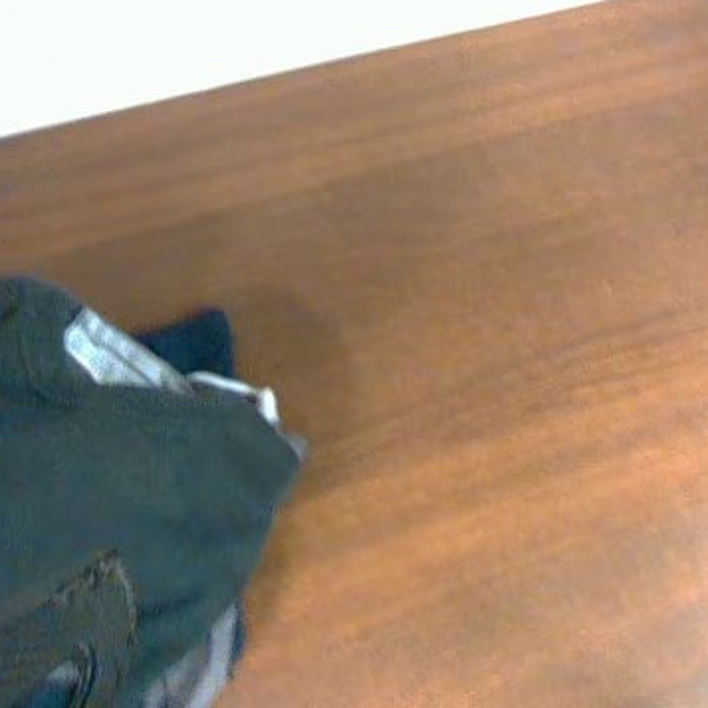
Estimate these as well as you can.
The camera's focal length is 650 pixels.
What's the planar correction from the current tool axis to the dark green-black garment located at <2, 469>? left 24.1 centimeters and down 13.7 centimeters
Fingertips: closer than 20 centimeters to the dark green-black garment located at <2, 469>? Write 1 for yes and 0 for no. 0
